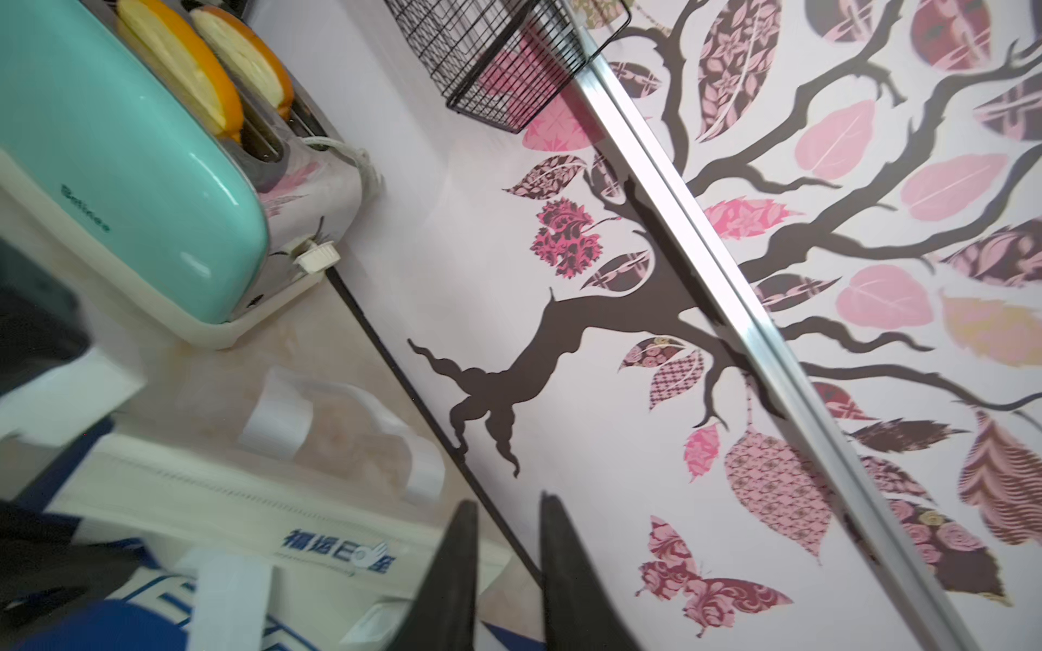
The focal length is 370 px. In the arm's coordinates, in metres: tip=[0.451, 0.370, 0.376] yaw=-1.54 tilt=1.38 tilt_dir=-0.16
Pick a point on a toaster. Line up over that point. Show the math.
Toaster: pixel (208, 222)
Going straight down, the gripper lands at: (268, 620)
Offset right in the image ≈ -0.139 m
Offset up in the image ≈ 0.219 m
Image right, in the arm's axes = (cos(yaw), sin(yaw)) = (cos(-1.54), sin(-1.54)) = (0.031, -1.000)
Image up, in the arm's axes = (-sin(yaw), cos(yaw)) = (1.000, 0.031)
Move = offset right * image right + offset up * image up = -0.139 * (0.031, -1.000) + 0.219 * (1.000, 0.031) = (0.215, 0.146) m
Target = tip + move = (0.451, 0.370) + (0.215, 0.146) = (0.666, 0.516) m
Length of the move = sqrt(0.215^2 + 0.146^2) = 0.260 m
Lined up before moving (within 0.02 m)? 0.260 >= 0.02, so no
